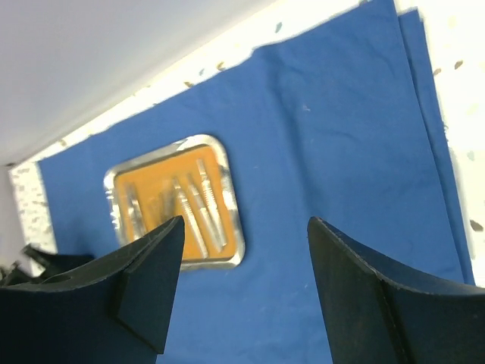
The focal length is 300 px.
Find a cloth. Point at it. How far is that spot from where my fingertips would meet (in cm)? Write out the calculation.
Where the fingertips would meet: pixel (245, 222), depth ≈ 14.9 cm
Cloth: pixel (317, 120), depth ≈ 33.0 cm
Ahead = object depth - fingertip depth = 33.0 - 14.9 = 18.1 cm
Right of the fingertips ≈ 7.7 cm
Down from the fingertips ≈ -9.1 cm
Distance = sqrt(ahead^2 + right^2 + down^2) = sqrt(18.1^2 + 7.7^2 + (-9.1)^2) = 21.7 cm
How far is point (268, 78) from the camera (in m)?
0.353
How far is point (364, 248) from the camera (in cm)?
10.0
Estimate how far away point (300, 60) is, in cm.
33.3
